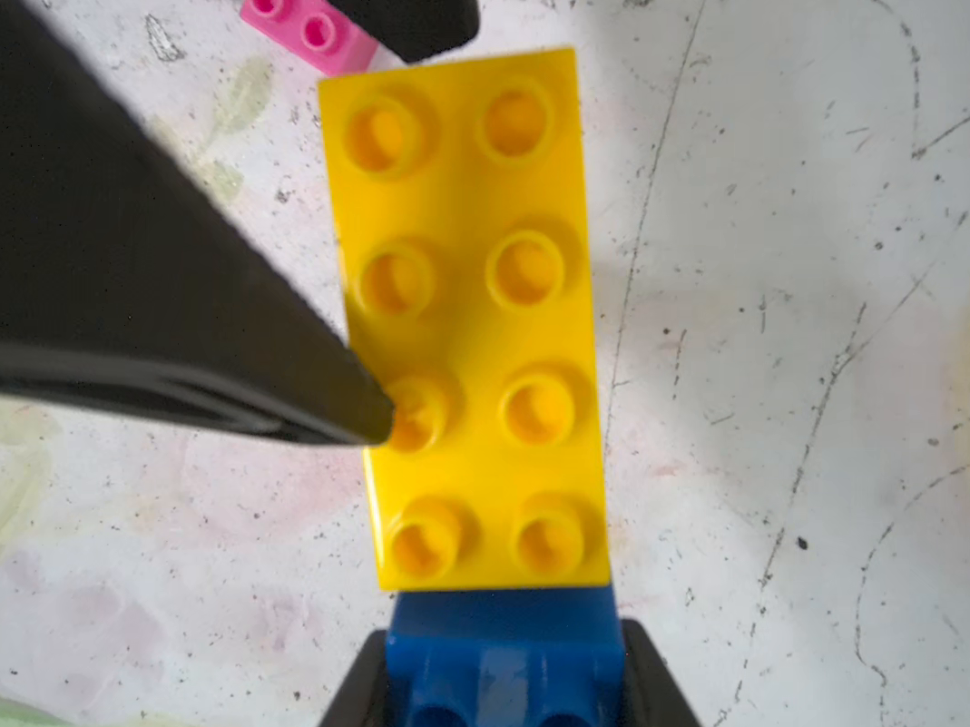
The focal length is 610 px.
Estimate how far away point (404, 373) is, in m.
0.078
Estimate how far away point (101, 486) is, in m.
0.213
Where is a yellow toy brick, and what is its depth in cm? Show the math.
Pixel: (451, 141)
Edges: (446, 65), (493, 587)
Span in the image = sqrt((493 - 446)^2 + (587 - 65)^2) = 524 px
Real span ≈ 6.3 cm
Depth = focal length * real span / span in the image = 610 * 6.3 / 524 = 7.3 cm
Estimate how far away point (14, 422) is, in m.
0.212
